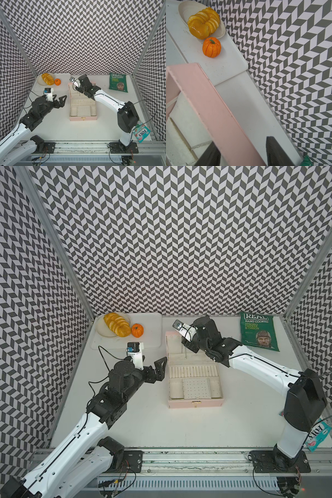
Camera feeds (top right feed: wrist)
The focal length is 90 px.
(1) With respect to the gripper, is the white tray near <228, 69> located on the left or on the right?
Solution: left
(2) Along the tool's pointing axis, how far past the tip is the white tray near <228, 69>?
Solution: 354 millimetres
